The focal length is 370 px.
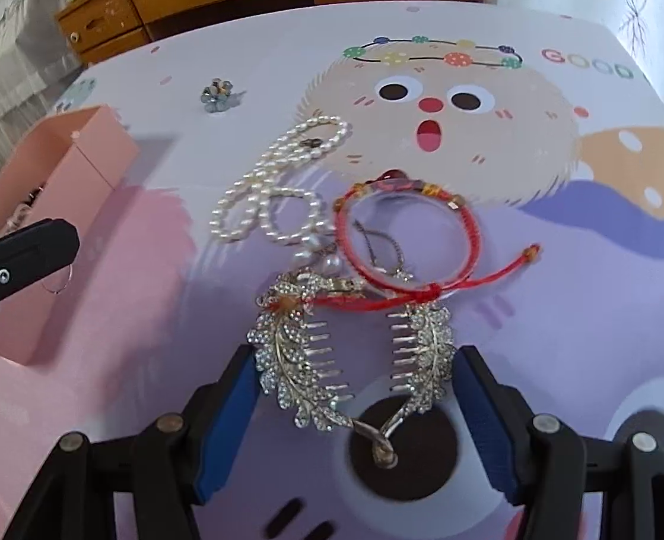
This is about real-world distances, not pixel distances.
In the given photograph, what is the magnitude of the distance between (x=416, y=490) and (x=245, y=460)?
2.57 inches

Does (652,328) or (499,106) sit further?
(499,106)

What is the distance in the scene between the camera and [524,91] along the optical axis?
18.6 centimetres

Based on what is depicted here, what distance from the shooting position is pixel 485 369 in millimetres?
96

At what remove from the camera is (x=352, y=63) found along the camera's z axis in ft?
0.743

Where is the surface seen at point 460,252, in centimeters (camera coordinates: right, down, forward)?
(5.4, -0.7, 14.7)

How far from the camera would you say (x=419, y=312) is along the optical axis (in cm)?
13.1

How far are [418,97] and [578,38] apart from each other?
18.3 cm

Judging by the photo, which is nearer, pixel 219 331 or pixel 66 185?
pixel 219 331

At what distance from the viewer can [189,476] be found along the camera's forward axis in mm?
65

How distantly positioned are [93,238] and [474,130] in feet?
0.793

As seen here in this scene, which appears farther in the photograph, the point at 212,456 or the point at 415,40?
the point at 415,40

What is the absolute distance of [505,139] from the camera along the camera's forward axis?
170 mm

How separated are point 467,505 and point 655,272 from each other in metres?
0.134

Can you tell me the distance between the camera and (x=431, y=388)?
0.395ft

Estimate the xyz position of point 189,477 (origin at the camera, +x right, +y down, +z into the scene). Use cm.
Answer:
(-3.1, 4.5, 6.5)

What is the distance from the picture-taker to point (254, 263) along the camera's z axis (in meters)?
0.165

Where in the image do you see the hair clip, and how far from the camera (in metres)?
(284, 360), 0.125 metres
